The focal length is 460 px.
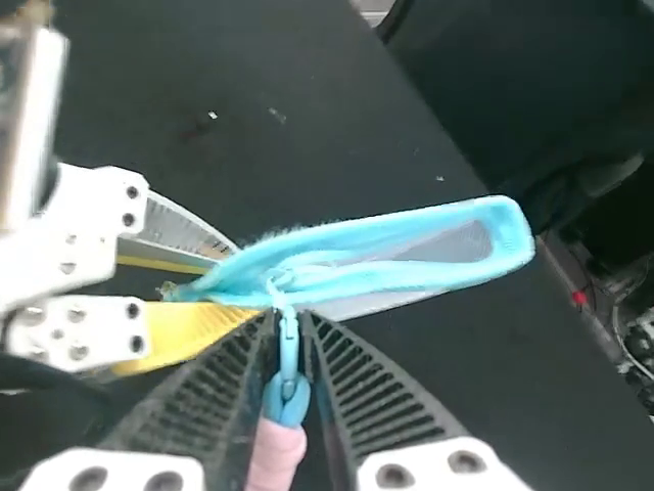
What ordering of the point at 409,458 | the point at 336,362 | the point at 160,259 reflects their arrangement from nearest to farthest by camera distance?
the point at 409,458 < the point at 336,362 < the point at 160,259

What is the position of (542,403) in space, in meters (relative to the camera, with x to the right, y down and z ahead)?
(0.195, 0.144, 0.410)

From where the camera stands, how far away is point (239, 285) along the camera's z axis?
175 millimetres

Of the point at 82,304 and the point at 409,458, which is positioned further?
the point at 82,304

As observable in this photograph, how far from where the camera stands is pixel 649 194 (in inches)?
41.24

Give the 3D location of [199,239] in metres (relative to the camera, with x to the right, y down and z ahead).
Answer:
(-0.053, 0.000, 0.202)

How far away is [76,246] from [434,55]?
0.752 metres

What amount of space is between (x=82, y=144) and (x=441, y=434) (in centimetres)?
35.9

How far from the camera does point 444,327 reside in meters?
0.407

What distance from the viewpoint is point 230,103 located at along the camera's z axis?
425 mm

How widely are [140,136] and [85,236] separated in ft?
0.850

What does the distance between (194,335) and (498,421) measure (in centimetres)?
31.4

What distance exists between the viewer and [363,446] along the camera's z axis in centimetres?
8.7

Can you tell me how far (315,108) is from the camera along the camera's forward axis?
460mm

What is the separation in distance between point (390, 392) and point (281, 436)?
2.06 inches

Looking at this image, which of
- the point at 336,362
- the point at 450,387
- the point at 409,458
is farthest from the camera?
the point at 450,387

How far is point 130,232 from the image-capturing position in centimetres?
16.4

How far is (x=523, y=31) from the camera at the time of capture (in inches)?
25.46

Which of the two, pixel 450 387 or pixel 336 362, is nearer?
pixel 336 362

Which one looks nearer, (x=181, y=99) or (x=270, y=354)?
(x=270, y=354)

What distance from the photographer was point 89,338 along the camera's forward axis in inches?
5.50

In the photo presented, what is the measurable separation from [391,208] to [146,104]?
237 millimetres

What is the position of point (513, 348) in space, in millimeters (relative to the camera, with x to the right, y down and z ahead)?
(176, 98, 424)
